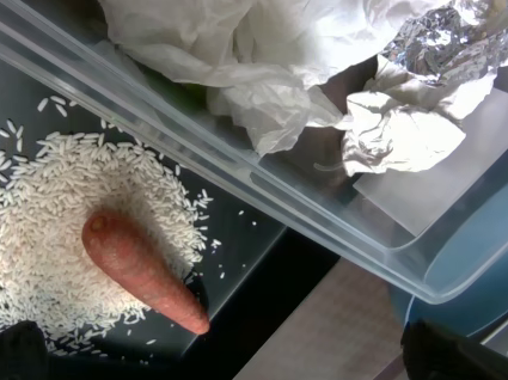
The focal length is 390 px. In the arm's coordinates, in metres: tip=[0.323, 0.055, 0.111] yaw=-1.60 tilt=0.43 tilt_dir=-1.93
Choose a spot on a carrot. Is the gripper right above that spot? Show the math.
Carrot: pixel (121, 251)
Spot straight below the gripper: (122, 146)
Error right in the picture ≈ -0.012 m
Error up in the picture ≈ -0.038 m
Picture right, in the arm's axes = (cos(yaw), sin(yaw)) = (cos(-1.60), sin(-1.60)) = (-0.029, -1.000)
Picture up, in the arm's axes = (-sin(yaw), cos(yaw)) = (1.000, -0.029)
Move = error right * picture right + error up * picture up = -0.012 * (-0.029, -1.000) + (-0.038) * (1.000, -0.029) = (-0.038, 0.013) m
New position = tip + move = (0.323, 0.055) + (-0.038, 0.013) = (0.285, 0.068) m
Distance to move = sqrt((-0.038)^2 + 0.013^2) = 0.040 m
Lined up (within 0.02 m)? 0.040 >= 0.02, so no
